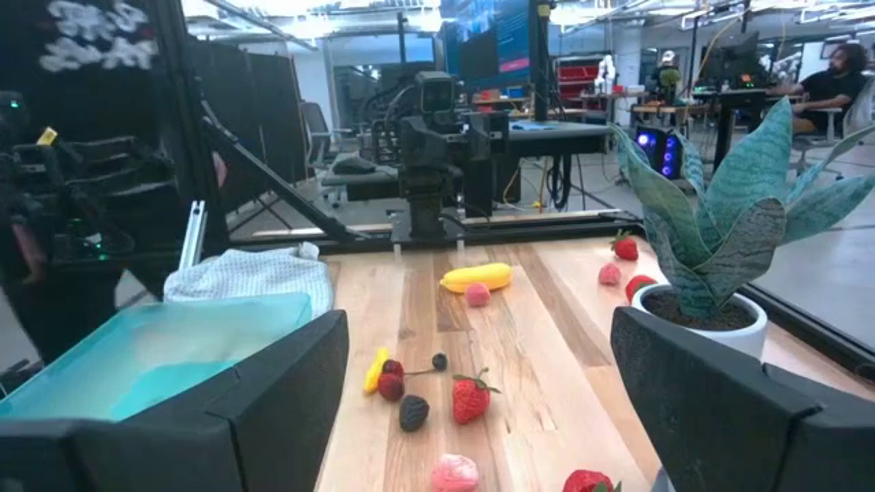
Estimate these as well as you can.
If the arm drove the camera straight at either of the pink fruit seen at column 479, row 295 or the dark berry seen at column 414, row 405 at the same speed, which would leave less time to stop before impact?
The dark berry
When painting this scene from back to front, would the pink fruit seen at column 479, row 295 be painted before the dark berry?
Yes
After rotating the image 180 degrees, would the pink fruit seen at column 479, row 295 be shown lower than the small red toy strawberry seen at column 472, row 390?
Yes
